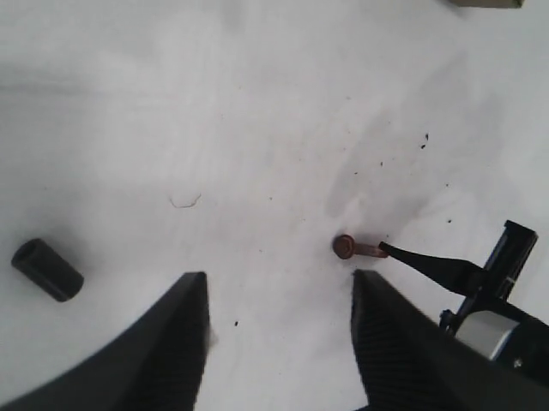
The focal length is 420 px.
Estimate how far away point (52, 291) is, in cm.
23.1
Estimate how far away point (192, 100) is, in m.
0.25
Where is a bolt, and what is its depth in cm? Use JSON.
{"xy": [352, 247], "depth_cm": 36.2}
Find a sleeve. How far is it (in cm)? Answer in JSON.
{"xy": [47, 270], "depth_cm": 22.6}
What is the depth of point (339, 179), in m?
0.35
